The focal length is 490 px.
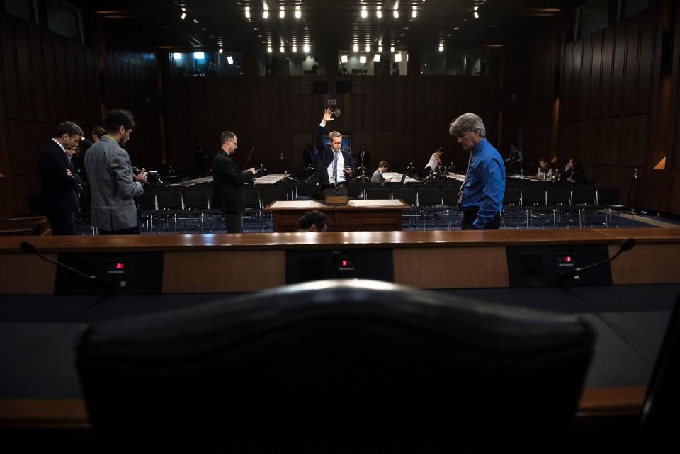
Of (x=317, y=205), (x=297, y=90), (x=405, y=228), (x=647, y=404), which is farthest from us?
(x=297, y=90)

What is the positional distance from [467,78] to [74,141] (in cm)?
1691

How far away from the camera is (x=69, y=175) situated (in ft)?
14.8

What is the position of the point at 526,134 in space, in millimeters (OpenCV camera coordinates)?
(6560, -3236, 17250)

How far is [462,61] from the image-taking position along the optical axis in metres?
19.7

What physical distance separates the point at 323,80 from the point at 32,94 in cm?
1034

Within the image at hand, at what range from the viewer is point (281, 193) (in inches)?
332

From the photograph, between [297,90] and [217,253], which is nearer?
[217,253]

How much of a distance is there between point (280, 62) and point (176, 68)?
13.5ft

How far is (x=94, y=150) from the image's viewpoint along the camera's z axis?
3557 millimetres

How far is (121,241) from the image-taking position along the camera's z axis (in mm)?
2111

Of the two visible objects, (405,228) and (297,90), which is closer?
(405,228)

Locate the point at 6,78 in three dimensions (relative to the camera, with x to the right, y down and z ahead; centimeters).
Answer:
(-659, -293, 971)

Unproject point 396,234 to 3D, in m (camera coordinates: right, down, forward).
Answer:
(0.25, 0.03, 2.21)

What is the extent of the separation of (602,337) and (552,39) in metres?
16.1

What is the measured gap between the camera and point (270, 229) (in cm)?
916

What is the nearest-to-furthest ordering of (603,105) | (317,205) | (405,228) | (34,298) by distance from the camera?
(34,298) → (317,205) → (405,228) → (603,105)

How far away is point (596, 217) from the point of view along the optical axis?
10172 millimetres

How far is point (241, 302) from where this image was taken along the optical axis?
1.43 ft

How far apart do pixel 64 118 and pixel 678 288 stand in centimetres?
1304

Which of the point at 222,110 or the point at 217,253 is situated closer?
the point at 217,253

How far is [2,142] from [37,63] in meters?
2.25

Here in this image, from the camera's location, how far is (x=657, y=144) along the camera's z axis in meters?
10.4
